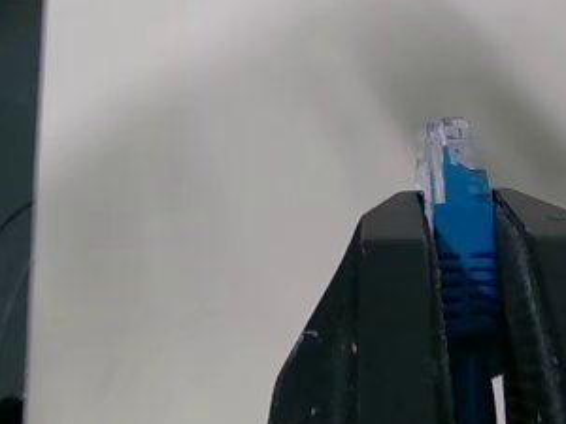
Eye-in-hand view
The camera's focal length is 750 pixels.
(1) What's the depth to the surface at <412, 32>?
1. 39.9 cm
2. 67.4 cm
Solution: 1. 39.9 cm
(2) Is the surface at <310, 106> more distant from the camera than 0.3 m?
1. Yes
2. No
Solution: 1. Yes
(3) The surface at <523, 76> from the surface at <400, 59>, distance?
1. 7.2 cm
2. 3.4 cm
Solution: 1. 7.2 cm
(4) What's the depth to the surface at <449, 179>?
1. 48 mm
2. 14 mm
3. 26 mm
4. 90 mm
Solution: 4. 90 mm
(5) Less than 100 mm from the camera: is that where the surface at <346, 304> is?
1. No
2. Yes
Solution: 2. Yes
